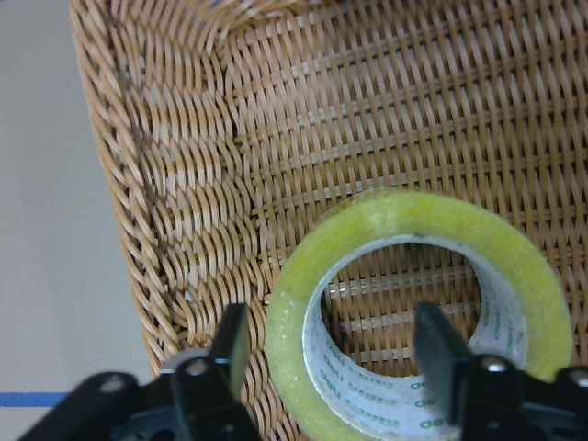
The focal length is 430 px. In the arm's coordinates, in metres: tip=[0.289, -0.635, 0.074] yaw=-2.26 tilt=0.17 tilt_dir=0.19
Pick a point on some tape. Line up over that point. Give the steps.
Tape: at (340, 401)
Going straight down, the gripper lands at: (342, 282)
Gap right in the picture ~ 0.002 m
Gap up in the picture ~ -0.043 m
Picture right, in the arm's axes = (cos(yaw), sin(yaw)) = (cos(-2.26), sin(-2.26)) = (-0.636, -0.772)
Picture up, in the arm's axes = (-sin(yaw), cos(yaw)) = (0.772, -0.636)
Move = gap right * picture right + gap up * picture up = 0.002 * (-0.636, -0.772) + (-0.043) * (0.772, -0.636) = (-0.034, 0.026) m
Goal = tip + move = (0.289, -0.635) + (-0.034, 0.026) = (0.255, -0.609) m
Distance to move = sqrt((-0.034)**2 + 0.026**2) = 0.043 m
Lined up already (within 0.02 m)? 0.043 >= 0.02, so no
